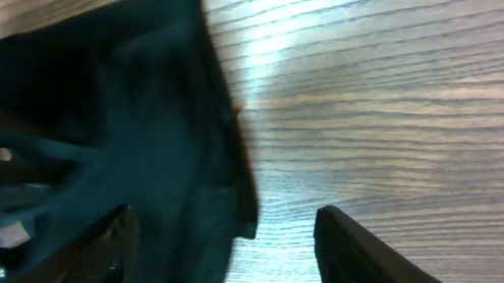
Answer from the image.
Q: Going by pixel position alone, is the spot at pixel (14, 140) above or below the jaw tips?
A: The spot at pixel (14, 140) appears above the jaw tips in the picture.
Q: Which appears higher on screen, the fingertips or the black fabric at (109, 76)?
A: In the image, the black fabric at (109, 76) appears higher than the fingertips.
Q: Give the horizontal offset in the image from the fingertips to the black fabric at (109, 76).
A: My estimate is 8.7 cm left.
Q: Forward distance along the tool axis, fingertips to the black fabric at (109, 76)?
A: 15.9 cm along the approach axis.
